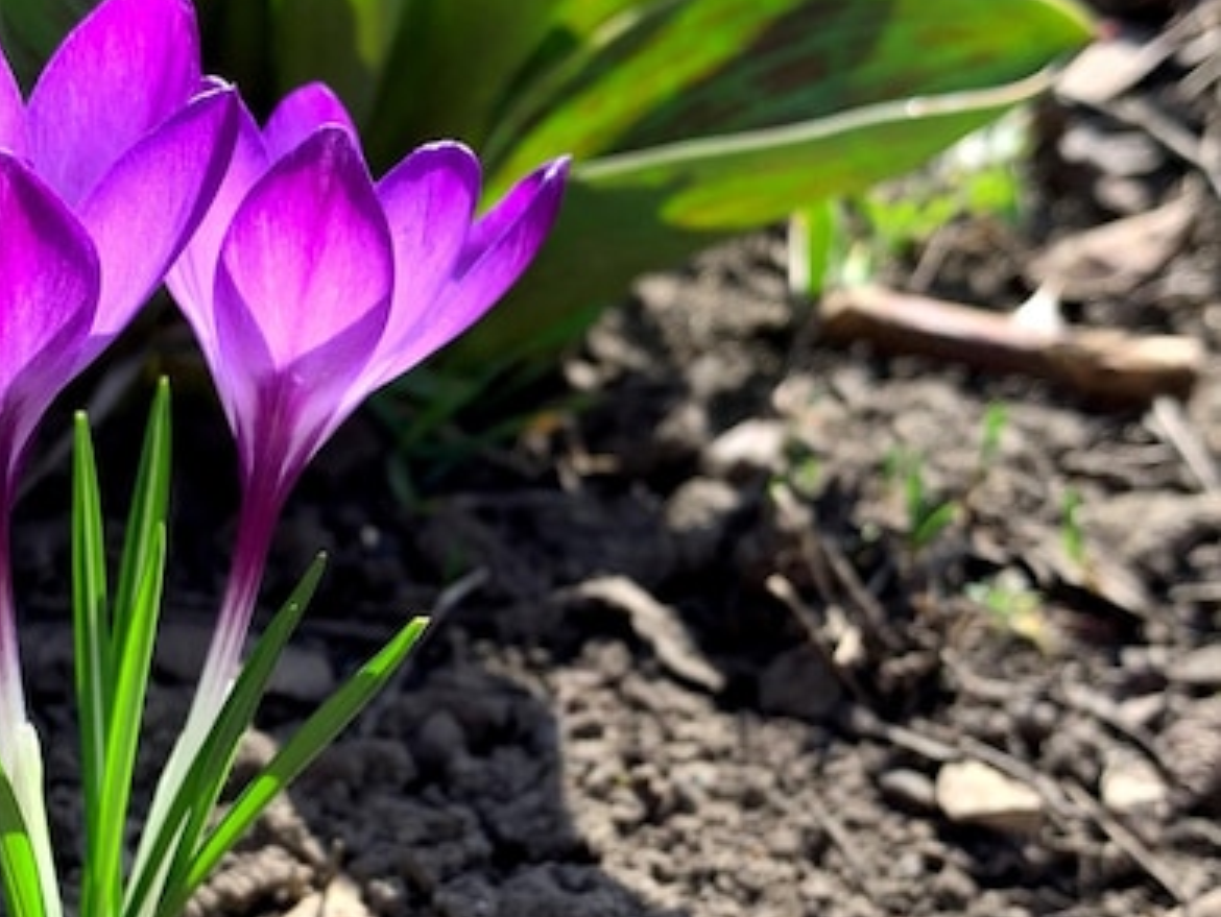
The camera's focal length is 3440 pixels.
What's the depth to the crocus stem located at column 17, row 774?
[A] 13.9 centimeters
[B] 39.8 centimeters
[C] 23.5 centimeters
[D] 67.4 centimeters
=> B
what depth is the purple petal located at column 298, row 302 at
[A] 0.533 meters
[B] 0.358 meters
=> B
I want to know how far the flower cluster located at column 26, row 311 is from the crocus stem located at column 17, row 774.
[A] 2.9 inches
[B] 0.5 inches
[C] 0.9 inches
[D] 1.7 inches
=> A
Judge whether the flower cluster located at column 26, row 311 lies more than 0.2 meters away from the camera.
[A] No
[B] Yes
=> B
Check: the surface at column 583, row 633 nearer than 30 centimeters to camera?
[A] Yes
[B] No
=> B
